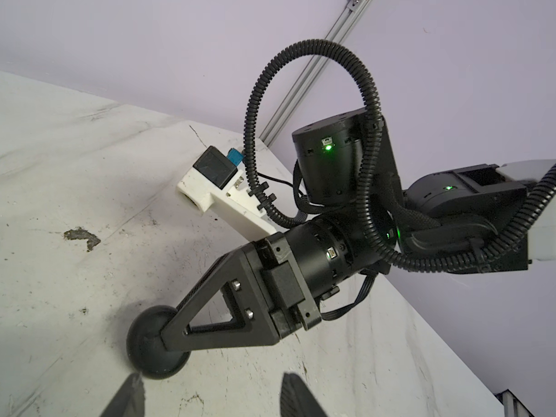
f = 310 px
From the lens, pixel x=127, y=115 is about 0.474 m away.
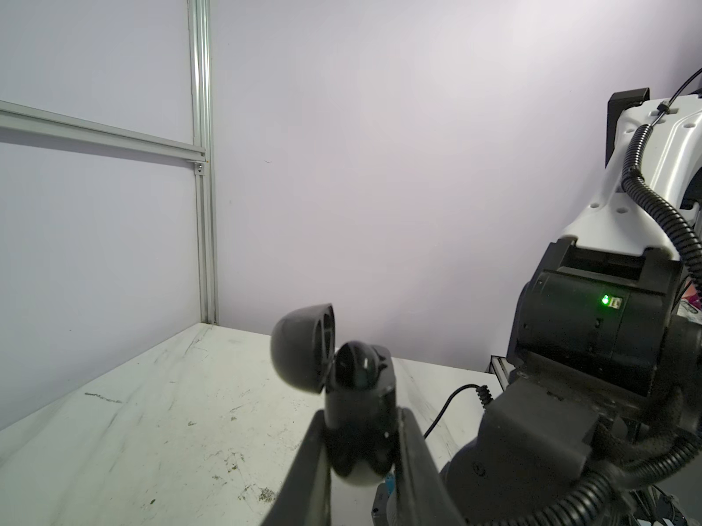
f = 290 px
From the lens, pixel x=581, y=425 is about 0.126 m away.
